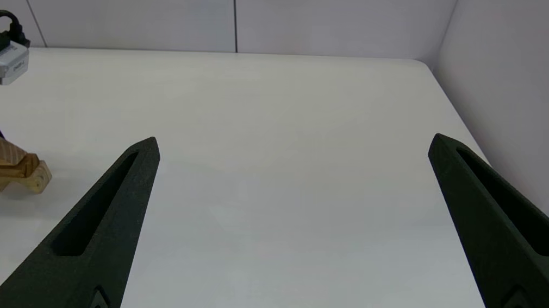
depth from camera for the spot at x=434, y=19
24.9 inches

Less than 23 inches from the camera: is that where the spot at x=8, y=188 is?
Yes

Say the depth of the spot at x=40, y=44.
26.6 inches

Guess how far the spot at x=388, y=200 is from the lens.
15.9 inches

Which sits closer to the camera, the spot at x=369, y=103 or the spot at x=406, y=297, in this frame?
The spot at x=406, y=297

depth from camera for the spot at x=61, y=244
3.0 inches

